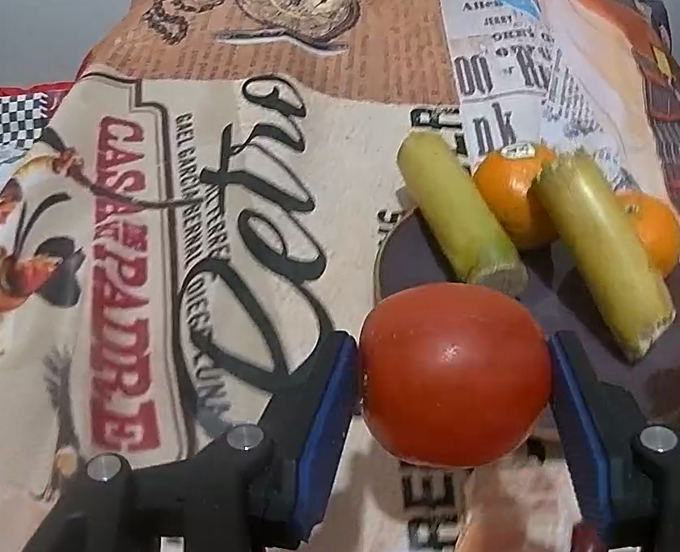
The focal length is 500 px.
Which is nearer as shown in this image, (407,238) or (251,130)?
(407,238)

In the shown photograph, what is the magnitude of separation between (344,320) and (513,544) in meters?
0.137

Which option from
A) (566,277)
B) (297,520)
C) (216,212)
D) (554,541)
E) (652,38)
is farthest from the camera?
(652,38)

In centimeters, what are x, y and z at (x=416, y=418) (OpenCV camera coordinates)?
(1.5, 2.9, 9.9)

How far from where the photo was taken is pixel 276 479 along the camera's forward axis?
0.251 feet

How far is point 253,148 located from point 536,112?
0.227m

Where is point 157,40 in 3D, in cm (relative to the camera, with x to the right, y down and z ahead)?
(-17.5, -20.0, 39.2)

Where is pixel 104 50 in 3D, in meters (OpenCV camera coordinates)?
(-0.221, -0.186, 0.375)

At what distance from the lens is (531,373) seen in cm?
9.9

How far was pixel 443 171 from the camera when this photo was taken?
271 mm

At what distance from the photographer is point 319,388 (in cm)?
9.8

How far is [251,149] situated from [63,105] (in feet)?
0.513

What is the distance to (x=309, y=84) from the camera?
1.260 feet

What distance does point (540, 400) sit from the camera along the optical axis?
0.329ft

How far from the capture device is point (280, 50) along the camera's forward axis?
1.274 feet

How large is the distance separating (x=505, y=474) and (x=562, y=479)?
1.07 inches

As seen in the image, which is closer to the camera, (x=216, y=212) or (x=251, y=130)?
(x=216, y=212)

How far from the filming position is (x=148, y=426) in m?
0.223

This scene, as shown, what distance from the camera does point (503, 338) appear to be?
0.100 m

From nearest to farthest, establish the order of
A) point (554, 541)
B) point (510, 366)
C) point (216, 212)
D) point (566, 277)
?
point (510, 366), point (554, 541), point (566, 277), point (216, 212)

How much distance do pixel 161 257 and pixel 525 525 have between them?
242 millimetres

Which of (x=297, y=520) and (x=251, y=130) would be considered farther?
(x=251, y=130)

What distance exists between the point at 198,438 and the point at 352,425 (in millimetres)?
72
